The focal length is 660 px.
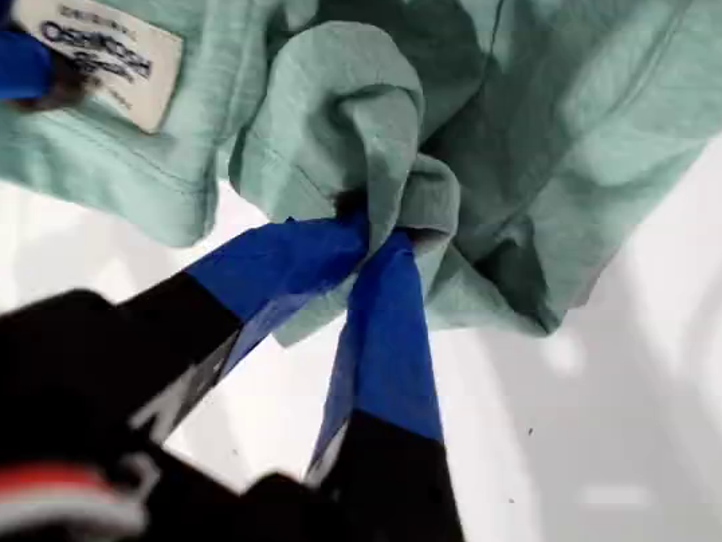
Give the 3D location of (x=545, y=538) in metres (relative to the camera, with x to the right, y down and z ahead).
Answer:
(0.059, 0.085, 0.212)

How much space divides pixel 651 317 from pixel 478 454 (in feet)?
0.237

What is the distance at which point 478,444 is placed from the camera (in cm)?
21.8

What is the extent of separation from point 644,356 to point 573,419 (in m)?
0.030

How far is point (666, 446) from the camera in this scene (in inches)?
7.49

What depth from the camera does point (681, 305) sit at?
0.179 m

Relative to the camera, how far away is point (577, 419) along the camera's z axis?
202mm

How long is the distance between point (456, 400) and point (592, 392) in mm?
44

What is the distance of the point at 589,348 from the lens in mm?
195

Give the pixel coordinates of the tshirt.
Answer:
[580, 93]

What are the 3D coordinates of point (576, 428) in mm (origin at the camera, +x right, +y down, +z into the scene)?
(66, 48, 202)

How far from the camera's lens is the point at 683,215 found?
0.172 metres

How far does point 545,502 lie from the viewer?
0.687 ft

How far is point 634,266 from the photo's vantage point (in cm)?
18.1
